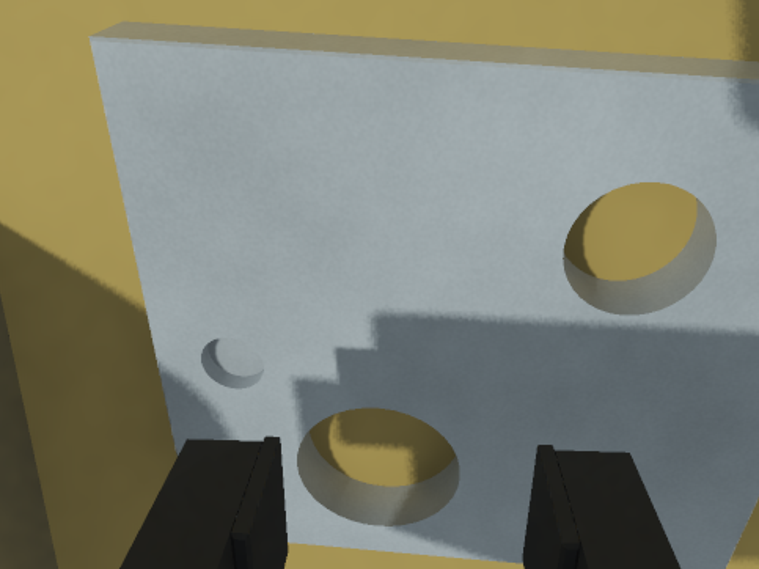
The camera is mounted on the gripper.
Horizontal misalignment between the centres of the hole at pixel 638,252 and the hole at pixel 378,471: 6.9 cm
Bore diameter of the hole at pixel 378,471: 3.5 cm
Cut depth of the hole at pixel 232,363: 0.4 cm
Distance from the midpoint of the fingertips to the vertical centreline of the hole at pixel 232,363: 3.7 cm
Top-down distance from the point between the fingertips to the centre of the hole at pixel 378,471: 3.0 cm
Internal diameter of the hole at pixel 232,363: 1.2 cm
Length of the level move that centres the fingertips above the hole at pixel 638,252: 4.3 cm
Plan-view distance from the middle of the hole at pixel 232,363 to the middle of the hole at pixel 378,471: 3.8 cm
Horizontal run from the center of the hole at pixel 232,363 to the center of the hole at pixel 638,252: 7.7 cm
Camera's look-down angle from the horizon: 59 deg
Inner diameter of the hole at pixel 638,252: 2.4 cm
